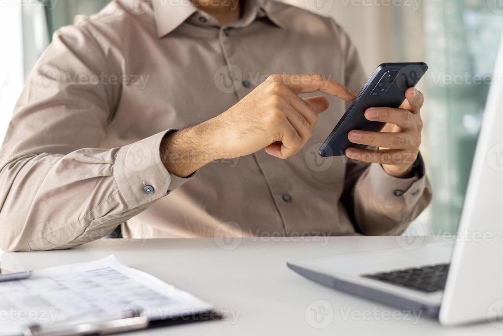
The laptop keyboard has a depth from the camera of 0.618 m.
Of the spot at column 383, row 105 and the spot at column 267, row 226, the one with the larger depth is the spot at column 267, row 226.
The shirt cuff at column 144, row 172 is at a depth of 0.827 m.
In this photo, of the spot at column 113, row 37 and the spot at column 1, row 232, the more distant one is the spot at column 113, row 37.
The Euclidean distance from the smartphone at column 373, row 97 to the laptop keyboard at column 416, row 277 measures 0.268 m.
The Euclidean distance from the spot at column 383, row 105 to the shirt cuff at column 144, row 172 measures 0.292 m.
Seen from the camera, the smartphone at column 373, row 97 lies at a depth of 0.822 m.
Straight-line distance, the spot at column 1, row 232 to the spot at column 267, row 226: 0.377 m.
